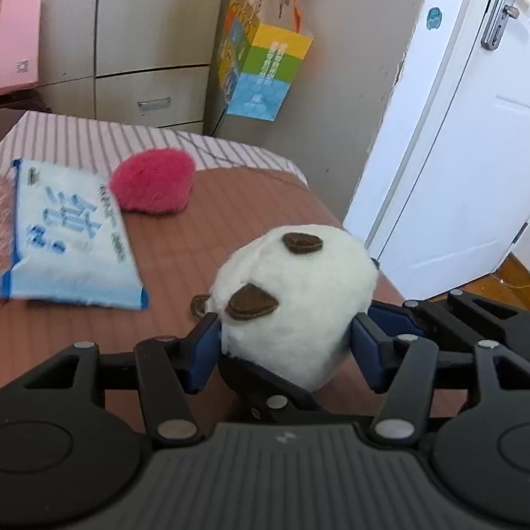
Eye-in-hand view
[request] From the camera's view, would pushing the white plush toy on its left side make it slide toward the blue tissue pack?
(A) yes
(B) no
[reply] (B) no
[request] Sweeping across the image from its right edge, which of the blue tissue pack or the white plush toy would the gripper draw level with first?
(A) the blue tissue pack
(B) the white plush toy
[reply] (B) the white plush toy
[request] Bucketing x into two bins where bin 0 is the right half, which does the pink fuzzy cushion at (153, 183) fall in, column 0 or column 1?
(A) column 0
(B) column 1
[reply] (B) column 1
